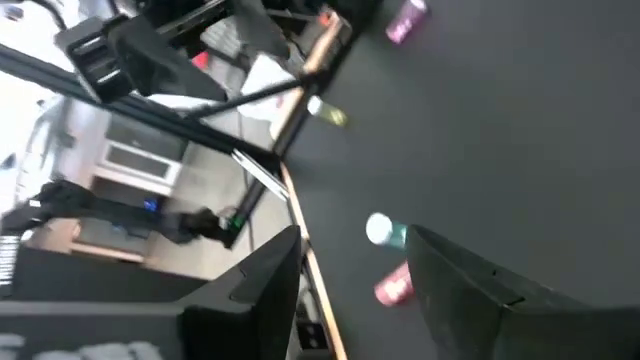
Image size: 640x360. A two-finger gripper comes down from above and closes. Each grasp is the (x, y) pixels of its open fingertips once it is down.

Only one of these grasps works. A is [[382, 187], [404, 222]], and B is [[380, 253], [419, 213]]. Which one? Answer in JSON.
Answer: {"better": "B", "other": "finger_hits_object"}

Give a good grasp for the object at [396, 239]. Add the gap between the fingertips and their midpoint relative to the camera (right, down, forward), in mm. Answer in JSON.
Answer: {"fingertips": [[392, 258], [405, 213]], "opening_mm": 47, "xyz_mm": [78, 54, 327]}

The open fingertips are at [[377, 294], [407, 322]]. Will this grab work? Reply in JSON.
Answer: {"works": false, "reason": "slips"}

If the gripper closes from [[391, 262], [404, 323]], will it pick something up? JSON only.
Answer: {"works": true}

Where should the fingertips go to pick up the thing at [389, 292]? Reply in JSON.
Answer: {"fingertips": [[374, 281], [426, 303]]}

